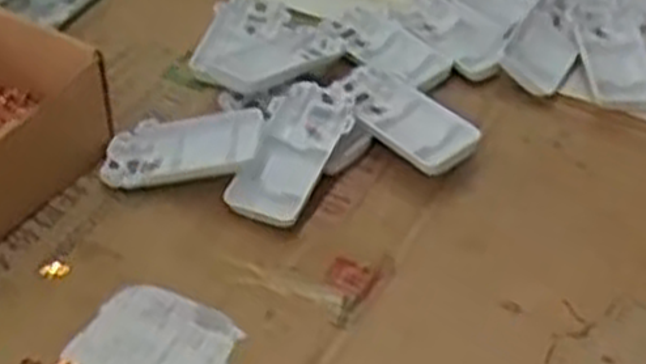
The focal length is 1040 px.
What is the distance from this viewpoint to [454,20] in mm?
703

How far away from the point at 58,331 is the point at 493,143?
11.01 inches

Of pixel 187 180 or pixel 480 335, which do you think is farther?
pixel 187 180

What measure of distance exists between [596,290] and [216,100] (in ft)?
0.833

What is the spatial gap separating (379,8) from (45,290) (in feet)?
1.019

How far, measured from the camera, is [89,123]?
605 mm

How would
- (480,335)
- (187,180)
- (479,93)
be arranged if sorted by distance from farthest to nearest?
(479,93), (187,180), (480,335)

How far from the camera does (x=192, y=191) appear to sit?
1.932 feet

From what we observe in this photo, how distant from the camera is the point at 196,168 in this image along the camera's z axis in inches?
22.98

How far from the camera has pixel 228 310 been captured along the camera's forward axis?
0.534m

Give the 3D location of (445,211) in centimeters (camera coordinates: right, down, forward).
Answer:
(7.0, 1.7, 59.6)

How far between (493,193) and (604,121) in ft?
0.341

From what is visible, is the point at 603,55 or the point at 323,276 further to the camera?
the point at 603,55

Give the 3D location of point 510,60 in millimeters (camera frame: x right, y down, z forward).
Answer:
(121, -78, 673)

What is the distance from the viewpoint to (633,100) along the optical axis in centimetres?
66.0

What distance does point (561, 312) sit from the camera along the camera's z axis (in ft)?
1.785

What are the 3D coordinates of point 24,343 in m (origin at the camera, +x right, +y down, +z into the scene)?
(-0.146, 0.079, 0.514)

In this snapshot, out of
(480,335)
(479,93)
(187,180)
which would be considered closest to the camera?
(480,335)

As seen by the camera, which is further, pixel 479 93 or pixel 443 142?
pixel 479 93

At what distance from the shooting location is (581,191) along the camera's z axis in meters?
0.614

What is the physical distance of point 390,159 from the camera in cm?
61.7

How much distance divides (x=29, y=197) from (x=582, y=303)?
30.7 cm
